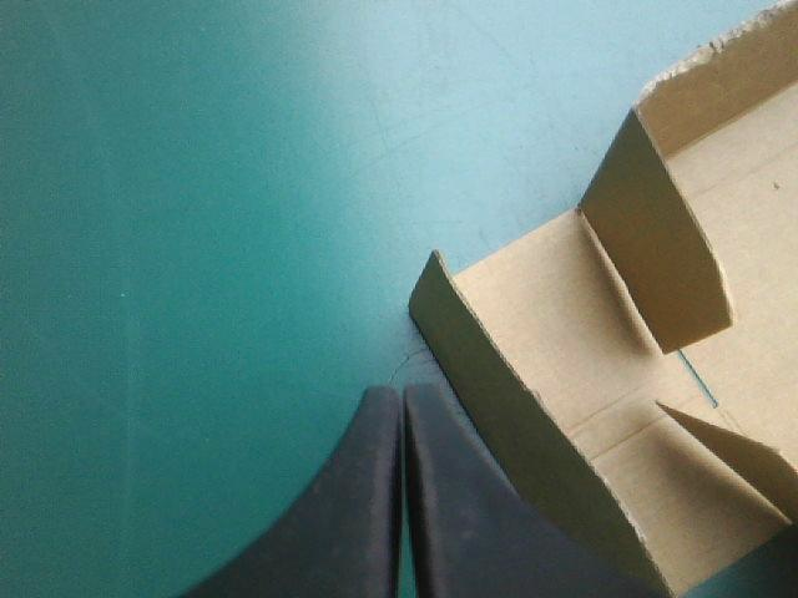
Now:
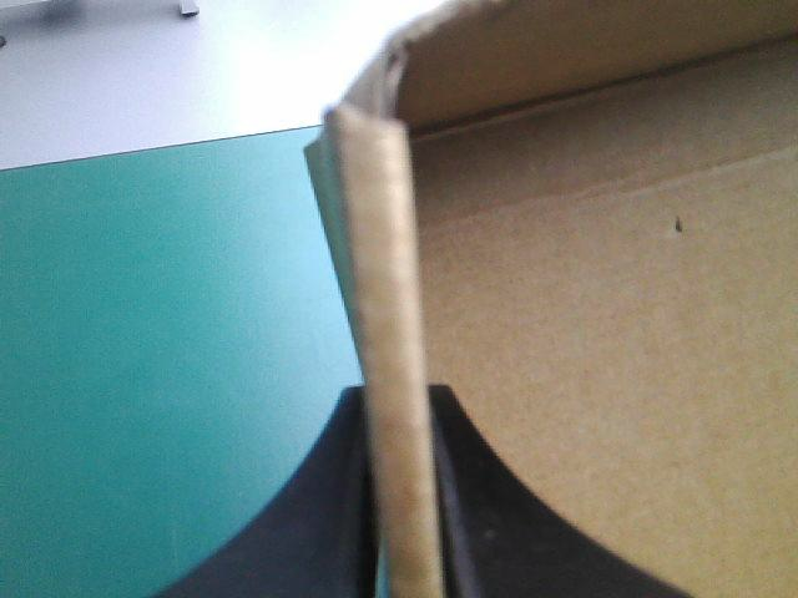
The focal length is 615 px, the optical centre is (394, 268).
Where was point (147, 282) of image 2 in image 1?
out of view
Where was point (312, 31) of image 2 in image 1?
out of view
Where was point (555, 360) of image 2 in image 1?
out of view
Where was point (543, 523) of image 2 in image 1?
on the gripper
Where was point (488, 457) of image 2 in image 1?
on the gripper
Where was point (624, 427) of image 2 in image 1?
out of view
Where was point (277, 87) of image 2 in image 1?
out of view
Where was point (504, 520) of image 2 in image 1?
on the gripper
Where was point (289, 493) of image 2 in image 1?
on the gripper
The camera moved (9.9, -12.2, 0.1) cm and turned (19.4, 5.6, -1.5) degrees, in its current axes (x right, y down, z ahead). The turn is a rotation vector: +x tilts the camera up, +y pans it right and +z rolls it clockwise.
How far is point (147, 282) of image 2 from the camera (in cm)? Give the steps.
Same point in image 1: out of view, so can't triangulate
Estimated depth: about 44.9 cm
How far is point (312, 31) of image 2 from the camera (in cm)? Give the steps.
Same point in image 1: out of view, so can't triangulate
Estimated depth: about 63.6 cm
